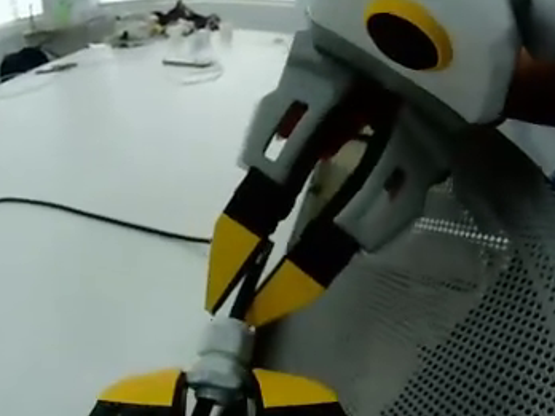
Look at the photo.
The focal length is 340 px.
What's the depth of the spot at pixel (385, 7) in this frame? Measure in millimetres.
The camera is 74 mm from the spot at pixel (385, 7).
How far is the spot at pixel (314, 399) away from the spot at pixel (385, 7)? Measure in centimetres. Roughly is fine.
approx 11 cm
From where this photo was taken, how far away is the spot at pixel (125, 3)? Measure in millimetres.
2106 mm from the camera.
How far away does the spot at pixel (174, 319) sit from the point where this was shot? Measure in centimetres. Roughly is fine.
Approximately 29 cm.
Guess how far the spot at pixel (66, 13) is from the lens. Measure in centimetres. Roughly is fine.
The camera is 208 cm from the spot at pixel (66, 13).
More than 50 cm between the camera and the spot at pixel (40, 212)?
No
